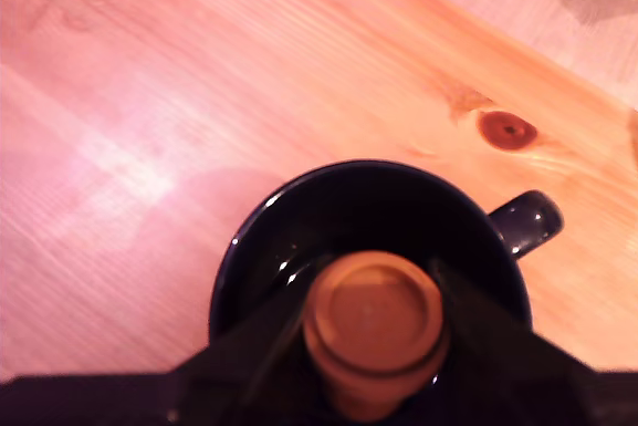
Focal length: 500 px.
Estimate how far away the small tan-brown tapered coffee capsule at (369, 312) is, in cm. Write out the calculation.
Actual span ≈ 2.9 cm
Edges: (346, 255), (405, 397)
Span in pixels = √((405 − 346)² + (397 − 255)²) = 154 px
Distance = focal length × actual span ÷ span in pixels = 500 × 2.9 ÷ 154 = 9.4 cm
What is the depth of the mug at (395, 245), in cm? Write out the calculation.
Actual span ≈ 9.5 cm
Edges: (225, 253), (550, 238)
Span in pixels = √((550 − 225)² + (253 − 238)²) = 325 px
Distance = focal length × actual span ÷ span in pixels = 500 × 9.5 ÷ 325 = 14.6 cm
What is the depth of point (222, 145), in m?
0.24
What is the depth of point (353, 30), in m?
0.27
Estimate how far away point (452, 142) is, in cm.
25.0
